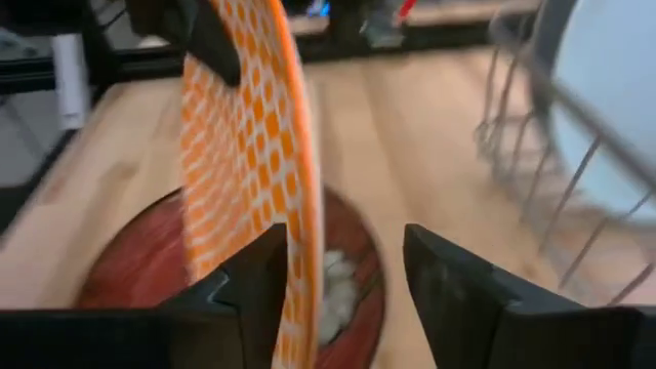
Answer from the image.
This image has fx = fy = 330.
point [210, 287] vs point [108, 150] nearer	point [210, 287]
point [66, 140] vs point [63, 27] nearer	point [63, 27]
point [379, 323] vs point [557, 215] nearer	point [379, 323]
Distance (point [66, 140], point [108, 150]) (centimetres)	7.0
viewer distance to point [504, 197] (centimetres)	29.8
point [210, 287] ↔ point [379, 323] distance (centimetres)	16.3
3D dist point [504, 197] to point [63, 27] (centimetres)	34.0
